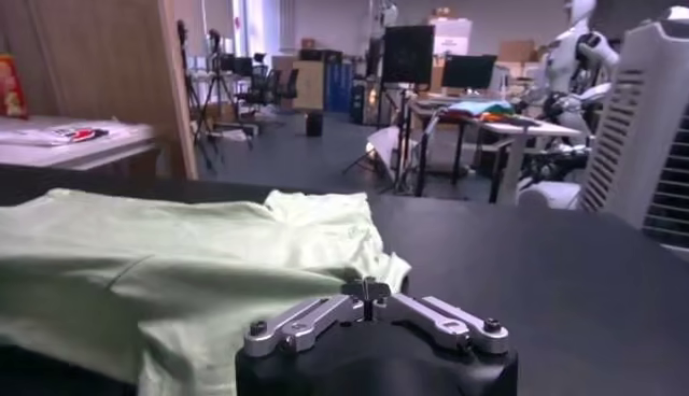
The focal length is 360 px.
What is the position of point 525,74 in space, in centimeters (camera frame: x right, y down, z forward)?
(310.5, -223.0, 607.7)

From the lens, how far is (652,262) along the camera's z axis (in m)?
0.438

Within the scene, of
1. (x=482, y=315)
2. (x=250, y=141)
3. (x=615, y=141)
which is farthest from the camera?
(x=250, y=141)

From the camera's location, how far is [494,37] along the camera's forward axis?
21.821 ft

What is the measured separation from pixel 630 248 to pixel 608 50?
230.7 cm

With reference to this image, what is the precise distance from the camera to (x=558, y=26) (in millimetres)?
6357

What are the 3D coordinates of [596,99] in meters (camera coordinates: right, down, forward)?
(1.599, -0.665, 2.235)

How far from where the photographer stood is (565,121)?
2.327 m

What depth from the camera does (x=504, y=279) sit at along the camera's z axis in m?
0.396

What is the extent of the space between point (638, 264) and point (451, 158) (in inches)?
135.46

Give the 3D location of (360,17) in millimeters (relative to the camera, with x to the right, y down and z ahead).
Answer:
(277, -3735, 7076)

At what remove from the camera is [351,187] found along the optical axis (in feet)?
10.419

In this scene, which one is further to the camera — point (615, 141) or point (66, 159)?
point (615, 141)

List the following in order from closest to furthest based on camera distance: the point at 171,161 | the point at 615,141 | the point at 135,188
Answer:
the point at 135,188 → the point at 615,141 → the point at 171,161

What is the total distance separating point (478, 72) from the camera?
3.669m

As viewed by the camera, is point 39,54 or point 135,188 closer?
point 135,188

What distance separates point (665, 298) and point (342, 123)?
638.1 cm

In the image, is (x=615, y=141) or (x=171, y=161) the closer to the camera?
(x=615, y=141)

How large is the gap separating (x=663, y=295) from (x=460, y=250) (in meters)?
0.211

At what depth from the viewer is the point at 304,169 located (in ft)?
12.063

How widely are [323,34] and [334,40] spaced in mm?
242

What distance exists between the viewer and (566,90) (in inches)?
94.76

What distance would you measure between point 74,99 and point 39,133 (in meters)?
0.615
